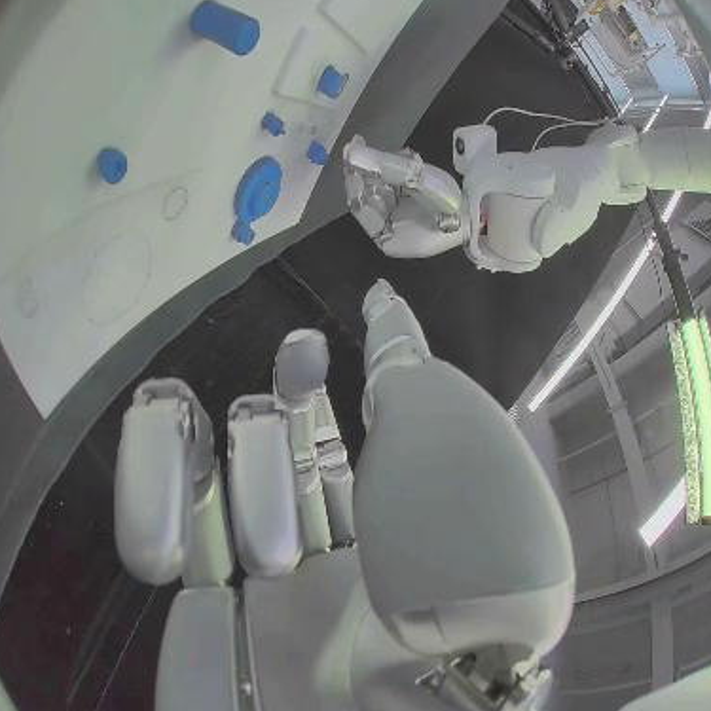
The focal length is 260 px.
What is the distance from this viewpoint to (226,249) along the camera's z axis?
0.28 m

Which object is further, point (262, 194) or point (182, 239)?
point (262, 194)

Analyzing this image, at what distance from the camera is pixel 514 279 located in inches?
39.87

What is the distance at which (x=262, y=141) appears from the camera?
209 millimetres

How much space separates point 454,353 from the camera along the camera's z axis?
115.3 centimetres

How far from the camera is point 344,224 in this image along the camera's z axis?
95.2 cm

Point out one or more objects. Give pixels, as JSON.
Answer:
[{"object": "board", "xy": [120, 129]}]

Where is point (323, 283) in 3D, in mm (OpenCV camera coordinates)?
(-120, -215, 940)

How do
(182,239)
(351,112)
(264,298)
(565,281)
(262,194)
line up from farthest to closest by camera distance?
1. (565,281)
2. (264,298)
3. (351,112)
4. (262,194)
5. (182,239)

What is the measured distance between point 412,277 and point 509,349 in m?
0.57

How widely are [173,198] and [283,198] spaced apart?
0.18 meters

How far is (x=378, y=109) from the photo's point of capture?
1.195 ft

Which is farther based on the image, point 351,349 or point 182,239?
point 351,349

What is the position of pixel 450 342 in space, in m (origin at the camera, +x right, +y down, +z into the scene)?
(0.439, -0.055, 1.139)

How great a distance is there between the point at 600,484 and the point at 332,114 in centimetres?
306.6

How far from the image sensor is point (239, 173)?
0.695ft

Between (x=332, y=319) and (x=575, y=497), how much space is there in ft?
9.14

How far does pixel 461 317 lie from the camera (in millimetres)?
1103
